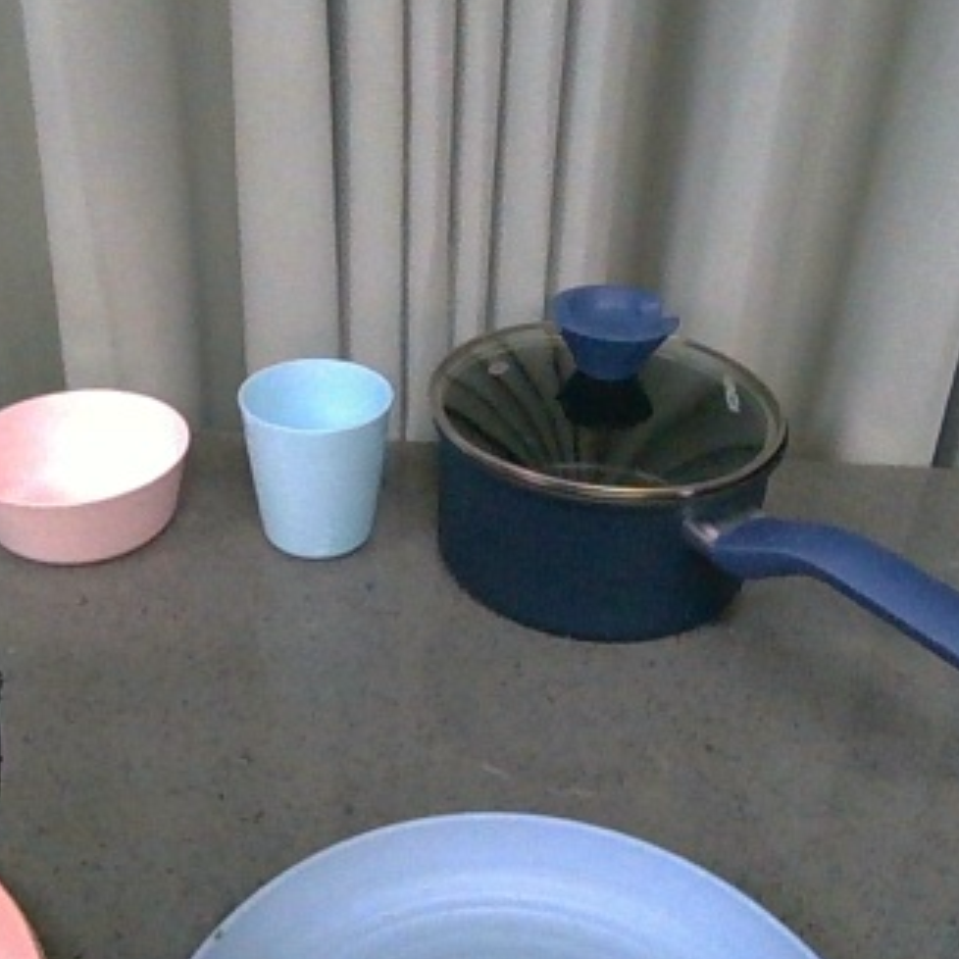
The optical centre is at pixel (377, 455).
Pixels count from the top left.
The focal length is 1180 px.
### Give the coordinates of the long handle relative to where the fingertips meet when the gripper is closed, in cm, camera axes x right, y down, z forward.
(14.9, 1.4, 37.3)

